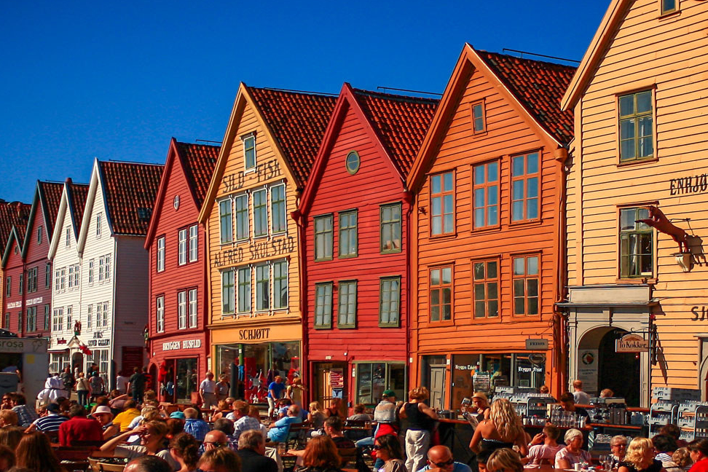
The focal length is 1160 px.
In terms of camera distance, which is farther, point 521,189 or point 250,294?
point 250,294

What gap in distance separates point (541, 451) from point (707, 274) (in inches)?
450

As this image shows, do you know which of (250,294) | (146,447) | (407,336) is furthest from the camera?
(250,294)

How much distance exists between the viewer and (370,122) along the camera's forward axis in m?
36.8

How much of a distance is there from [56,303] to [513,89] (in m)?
38.4

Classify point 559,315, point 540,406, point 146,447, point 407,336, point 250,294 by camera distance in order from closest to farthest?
point 146,447 < point 540,406 < point 559,315 < point 407,336 < point 250,294

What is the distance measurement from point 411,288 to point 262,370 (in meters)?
10.9

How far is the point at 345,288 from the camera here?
37838 millimetres

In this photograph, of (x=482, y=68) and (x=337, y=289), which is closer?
(x=482, y=68)

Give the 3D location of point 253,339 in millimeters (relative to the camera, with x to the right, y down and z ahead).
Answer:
(-3779, 3883, 43400)

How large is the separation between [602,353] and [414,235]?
7693mm

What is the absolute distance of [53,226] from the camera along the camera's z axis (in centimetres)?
6421

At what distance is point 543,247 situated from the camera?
29598 mm

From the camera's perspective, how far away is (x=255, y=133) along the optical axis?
43767 mm

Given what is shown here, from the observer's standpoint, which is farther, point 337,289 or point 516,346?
point 337,289

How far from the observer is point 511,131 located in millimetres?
30900

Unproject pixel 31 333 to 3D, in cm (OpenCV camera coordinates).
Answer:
(-1854, 564, 6630)

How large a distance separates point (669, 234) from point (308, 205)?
660 inches

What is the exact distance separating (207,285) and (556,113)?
69.0ft

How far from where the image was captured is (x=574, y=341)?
28046mm

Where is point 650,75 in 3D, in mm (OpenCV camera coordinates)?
(6760, -3672, 26572)

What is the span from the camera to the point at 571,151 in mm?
28975

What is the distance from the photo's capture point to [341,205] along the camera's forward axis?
1511 inches
